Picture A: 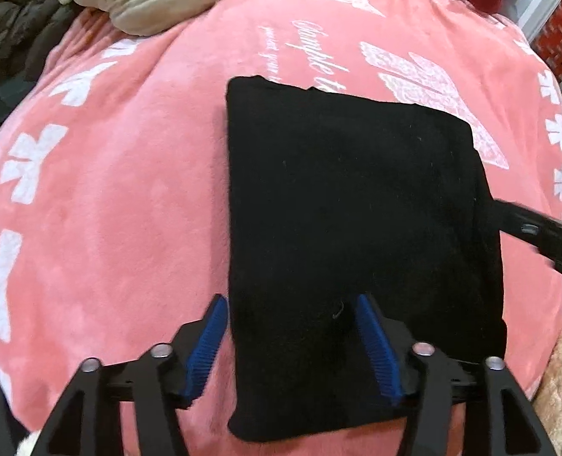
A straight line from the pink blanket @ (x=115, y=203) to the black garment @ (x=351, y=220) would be 18.4 centimetres long.
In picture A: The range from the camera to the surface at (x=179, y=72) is 26.0 centimetres.
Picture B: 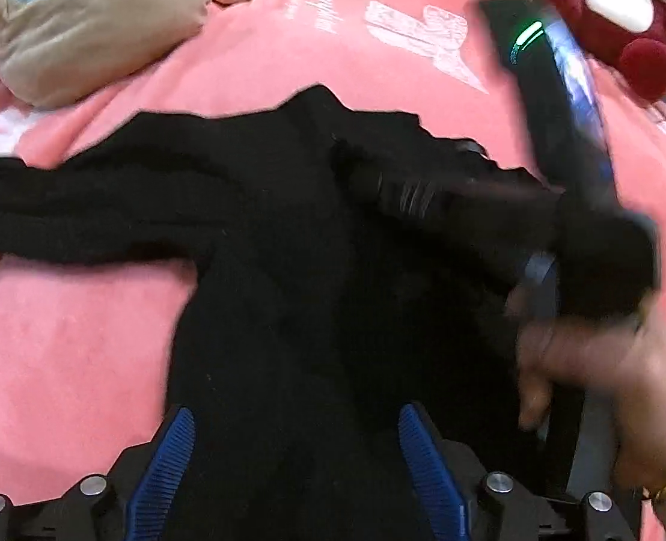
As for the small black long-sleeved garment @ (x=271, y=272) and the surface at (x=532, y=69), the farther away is the small black long-sleeved garment @ (x=271, y=272).
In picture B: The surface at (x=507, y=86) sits 61.9 centimetres from the camera.
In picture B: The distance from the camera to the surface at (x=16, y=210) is 18.1 centimetres.
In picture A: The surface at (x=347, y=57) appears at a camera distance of 28.6 centimetres.
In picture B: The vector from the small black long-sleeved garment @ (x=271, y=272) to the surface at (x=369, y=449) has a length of 10.6 centimetres.
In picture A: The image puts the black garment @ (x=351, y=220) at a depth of 14.8 centimetres.
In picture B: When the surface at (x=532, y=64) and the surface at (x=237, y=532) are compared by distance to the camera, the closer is the surface at (x=532, y=64).
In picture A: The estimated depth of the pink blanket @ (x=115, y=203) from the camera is 18.4 centimetres.
